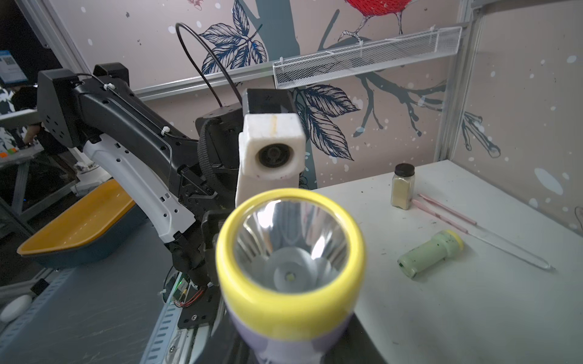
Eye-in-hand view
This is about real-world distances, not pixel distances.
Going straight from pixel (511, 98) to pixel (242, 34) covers 69 cm.
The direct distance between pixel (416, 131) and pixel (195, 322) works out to 79 cm.
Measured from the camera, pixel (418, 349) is 30 cm away.
